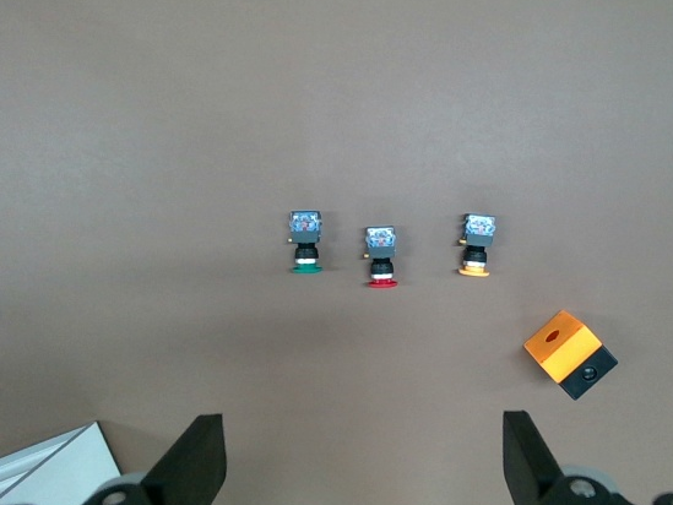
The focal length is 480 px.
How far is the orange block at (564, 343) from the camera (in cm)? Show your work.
Physical size ≈ 7.0 cm
Opposite edges: (541, 364), (585, 325)
Apparent size = √((585 - 541)² + (364 - 325)²) = 59 px
Distance from the camera = focal length × physical size / apparent size = 480 × 7.0 / 59 = 56.9 cm
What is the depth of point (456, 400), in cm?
64.8
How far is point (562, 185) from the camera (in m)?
0.61
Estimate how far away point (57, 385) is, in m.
0.63
